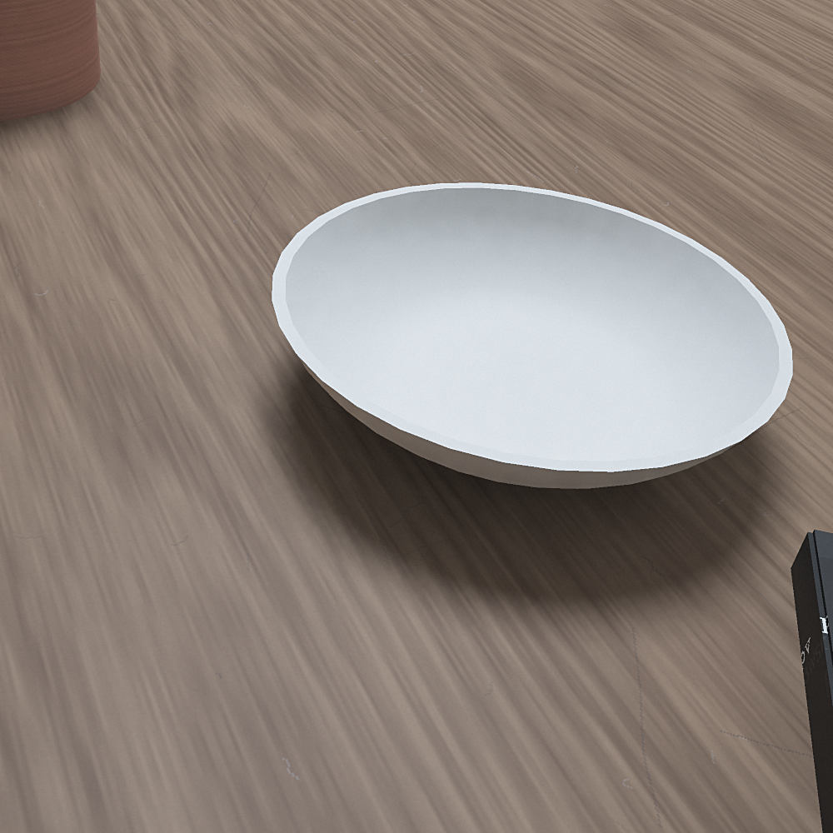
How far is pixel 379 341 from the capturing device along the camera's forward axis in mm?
265

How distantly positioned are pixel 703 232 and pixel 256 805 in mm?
244

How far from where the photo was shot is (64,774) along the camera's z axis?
16.9 cm

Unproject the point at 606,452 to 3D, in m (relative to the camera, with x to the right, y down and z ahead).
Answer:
(0.043, 0.008, 0.242)

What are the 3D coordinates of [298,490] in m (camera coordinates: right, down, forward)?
(-0.025, 0.016, 0.227)

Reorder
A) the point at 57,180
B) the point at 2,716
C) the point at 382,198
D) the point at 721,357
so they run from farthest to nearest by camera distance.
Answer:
the point at 57,180, the point at 382,198, the point at 721,357, the point at 2,716

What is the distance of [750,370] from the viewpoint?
0.25m

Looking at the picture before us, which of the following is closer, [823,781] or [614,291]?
[823,781]

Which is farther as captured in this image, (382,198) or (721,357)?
(382,198)

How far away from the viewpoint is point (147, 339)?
0.868 feet

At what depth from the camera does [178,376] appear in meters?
0.25

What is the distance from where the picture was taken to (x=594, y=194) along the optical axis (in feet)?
1.17

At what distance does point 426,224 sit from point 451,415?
0.07m

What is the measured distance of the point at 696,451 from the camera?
21.0 cm

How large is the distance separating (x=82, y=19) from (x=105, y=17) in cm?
8.4

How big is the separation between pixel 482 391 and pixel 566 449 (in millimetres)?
27

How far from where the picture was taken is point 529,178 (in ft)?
1.19

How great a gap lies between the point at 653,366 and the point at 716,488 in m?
0.04

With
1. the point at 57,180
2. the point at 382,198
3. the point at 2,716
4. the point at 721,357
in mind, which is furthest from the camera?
the point at 57,180

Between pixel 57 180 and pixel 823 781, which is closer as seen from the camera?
pixel 823 781

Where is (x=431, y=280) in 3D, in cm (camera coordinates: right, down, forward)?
(0.4, -3.6, 28.6)

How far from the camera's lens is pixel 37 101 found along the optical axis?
356 millimetres

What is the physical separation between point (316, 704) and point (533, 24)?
1.286 ft
